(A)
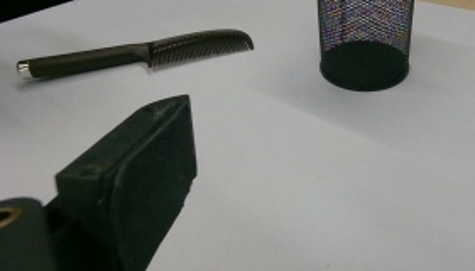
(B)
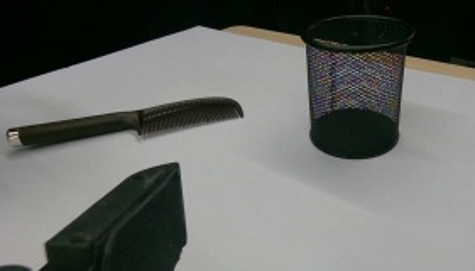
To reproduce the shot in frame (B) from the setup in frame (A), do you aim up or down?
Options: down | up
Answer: up
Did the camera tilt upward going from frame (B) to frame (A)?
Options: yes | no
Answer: no
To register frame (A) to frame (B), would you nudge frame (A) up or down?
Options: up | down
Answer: down
